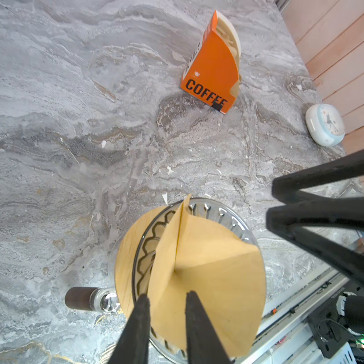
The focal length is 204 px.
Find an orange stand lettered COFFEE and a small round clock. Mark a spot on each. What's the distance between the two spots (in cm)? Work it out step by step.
Orange stand lettered COFFEE: at (213, 72), depth ~ 36.5 cm
Small round clock: at (325, 129), depth ~ 49.1 cm
Offset across the image ~ 30.6 cm
Depth offset = 49.1 - 36.5 = 12.6 cm
Total distance = sqrt(offset across the image**2 + depth offset**2) = sqrt(30.6**2 + 12.6**2) = 33.1 cm
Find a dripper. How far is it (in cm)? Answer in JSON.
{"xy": [225, 217], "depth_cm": 17.5}
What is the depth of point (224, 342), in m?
0.141
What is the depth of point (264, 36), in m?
0.565
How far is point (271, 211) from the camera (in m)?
0.121
